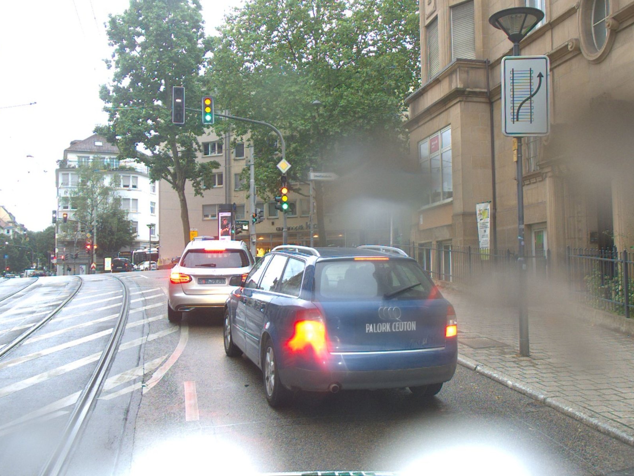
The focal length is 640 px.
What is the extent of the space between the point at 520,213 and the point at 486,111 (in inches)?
125

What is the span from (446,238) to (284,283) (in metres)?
13.5

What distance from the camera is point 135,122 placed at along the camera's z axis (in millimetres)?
48966

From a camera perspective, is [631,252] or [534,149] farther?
[534,149]

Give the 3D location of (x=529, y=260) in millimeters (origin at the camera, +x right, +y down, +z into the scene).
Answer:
(5481, 558, 16459)

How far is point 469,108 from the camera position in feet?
59.3

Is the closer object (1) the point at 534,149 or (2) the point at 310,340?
(2) the point at 310,340

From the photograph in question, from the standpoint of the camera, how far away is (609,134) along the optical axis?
519 inches

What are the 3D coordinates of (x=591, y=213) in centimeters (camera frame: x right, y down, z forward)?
(612, -52, 1427)

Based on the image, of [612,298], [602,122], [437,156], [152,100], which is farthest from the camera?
[152,100]

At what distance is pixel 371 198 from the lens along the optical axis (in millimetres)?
57893

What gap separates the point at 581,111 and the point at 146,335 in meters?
10.5

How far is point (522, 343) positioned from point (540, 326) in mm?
1843

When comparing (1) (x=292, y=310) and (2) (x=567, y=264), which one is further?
(2) (x=567, y=264)

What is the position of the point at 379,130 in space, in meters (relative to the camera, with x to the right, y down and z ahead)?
(4.19, -6.86, 42.93)

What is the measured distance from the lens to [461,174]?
18.1m

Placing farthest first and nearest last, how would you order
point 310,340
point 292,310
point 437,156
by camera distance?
point 437,156, point 292,310, point 310,340

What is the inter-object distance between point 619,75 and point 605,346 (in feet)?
22.5

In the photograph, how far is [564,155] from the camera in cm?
1372

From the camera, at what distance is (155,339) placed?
1003 centimetres

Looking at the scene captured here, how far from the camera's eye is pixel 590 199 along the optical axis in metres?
14.3

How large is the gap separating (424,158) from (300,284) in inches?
585

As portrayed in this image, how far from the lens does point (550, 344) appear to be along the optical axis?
882 cm
